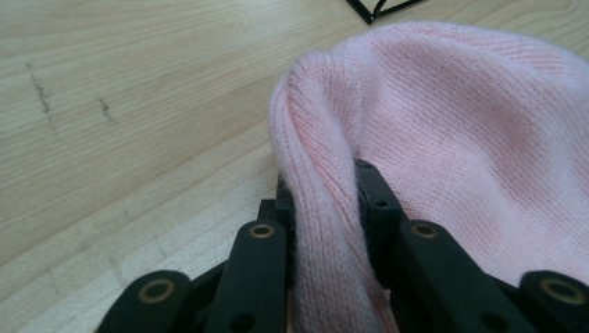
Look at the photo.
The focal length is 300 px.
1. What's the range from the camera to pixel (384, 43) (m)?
0.112 m
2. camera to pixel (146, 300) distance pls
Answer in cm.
5.5 cm
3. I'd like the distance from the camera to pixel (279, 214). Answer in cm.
8.0 cm
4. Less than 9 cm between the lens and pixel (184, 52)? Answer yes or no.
no
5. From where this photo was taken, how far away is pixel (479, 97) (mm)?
111 mm
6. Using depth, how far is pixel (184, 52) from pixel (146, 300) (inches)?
5.0 in
